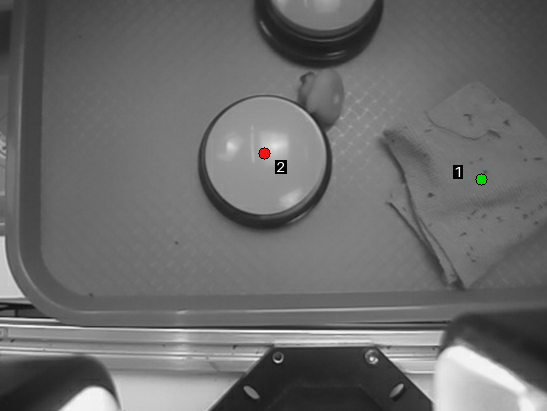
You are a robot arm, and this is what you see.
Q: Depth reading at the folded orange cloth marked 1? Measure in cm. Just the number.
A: 25.6
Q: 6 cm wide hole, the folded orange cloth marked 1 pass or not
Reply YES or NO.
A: NO
